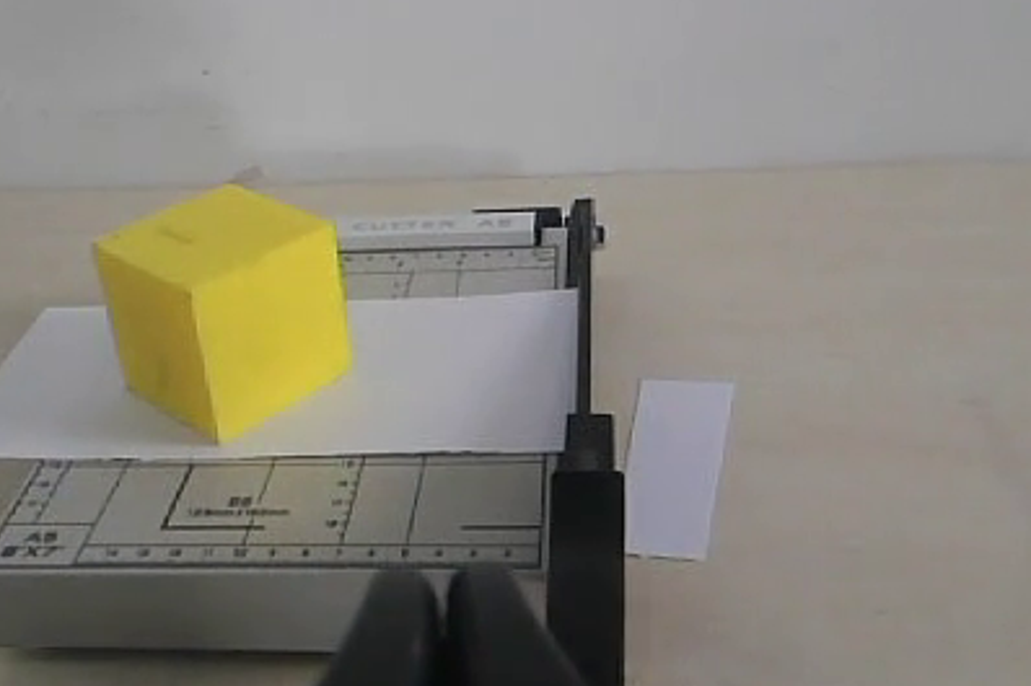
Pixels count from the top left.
The span of the cube from edge to edge is 84 millimeters.
The estimated distance from the cube at (224, 280) to the paper at (454, 371) is 95 millimeters.
Seen from the camera, the cube lies at a depth of 409 millimeters.
From where the picture was taken, the paper at (454, 371) is about 459 millimeters away.
